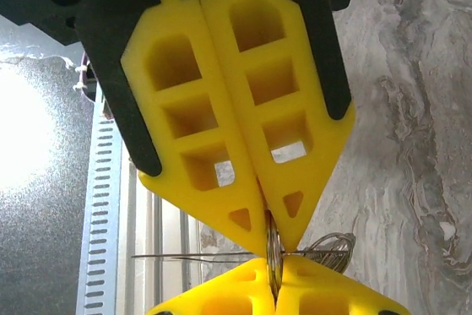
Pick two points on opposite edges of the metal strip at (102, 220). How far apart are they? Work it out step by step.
Physical size ≈ 3.8 cm
Opposite edges: (84, 219), (117, 221)
Apparent size = √((117 - 84)² + (221 - 219)²) = 33 px
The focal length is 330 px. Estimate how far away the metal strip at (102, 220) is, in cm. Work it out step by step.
Depth = focal length × physical size / apparent size = 330 × 3.8 / 33 = 38.0 cm
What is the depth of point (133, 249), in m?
0.367
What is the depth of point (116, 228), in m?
0.375
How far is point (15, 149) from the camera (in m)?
0.408
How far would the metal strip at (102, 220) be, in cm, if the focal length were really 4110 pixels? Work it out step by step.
Depth = focal length × physical size / apparent size = 4110 × 3.8 / 33 = 473.3 cm
